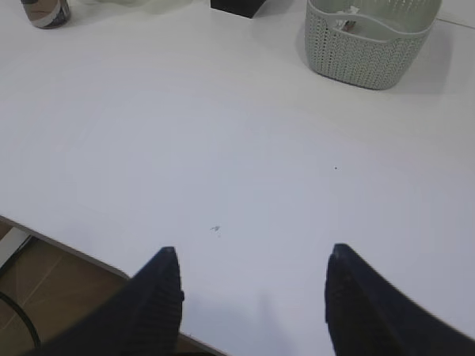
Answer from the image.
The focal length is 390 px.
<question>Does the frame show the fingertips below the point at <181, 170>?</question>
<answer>yes</answer>
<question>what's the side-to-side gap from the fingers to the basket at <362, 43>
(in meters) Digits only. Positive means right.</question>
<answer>0.137</answer>
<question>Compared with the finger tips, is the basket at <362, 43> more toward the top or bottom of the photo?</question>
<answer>top</answer>
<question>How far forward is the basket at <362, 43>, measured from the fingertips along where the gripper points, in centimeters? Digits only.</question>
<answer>37.3</answer>
